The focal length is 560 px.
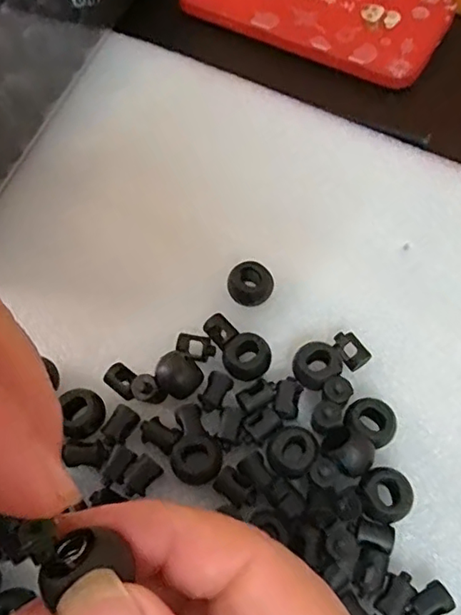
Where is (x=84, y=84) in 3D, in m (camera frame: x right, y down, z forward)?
(-0.073, -0.111, 0.285)

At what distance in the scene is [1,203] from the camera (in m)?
0.25

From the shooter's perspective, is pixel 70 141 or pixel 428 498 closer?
pixel 428 498

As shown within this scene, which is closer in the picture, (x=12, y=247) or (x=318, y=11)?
(x=12, y=247)

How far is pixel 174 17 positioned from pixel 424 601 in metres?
0.30

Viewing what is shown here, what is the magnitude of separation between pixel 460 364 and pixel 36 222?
0.622 ft

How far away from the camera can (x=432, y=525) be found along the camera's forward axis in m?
0.19

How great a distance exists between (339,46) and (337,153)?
7.3cm

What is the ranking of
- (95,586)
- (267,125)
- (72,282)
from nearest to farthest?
(95,586) → (72,282) → (267,125)

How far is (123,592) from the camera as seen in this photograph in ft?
0.33

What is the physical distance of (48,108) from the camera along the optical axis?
27.2cm

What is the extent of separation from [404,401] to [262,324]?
0.201ft

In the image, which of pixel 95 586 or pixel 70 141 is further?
pixel 70 141

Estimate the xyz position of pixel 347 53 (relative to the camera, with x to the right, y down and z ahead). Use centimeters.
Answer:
(6.0, -12.9, 29.2)

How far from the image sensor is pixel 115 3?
0.30m

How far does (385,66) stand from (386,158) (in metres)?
0.06

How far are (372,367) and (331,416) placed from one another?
3.3 centimetres

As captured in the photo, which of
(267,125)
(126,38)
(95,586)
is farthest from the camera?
(126,38)

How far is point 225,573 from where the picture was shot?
0.11 metres

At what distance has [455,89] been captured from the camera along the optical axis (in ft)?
0.99

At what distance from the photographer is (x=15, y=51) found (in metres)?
0.26

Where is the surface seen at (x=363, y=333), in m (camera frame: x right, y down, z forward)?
(0.053, 0.011, 0.221)

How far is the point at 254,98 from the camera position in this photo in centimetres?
27.5
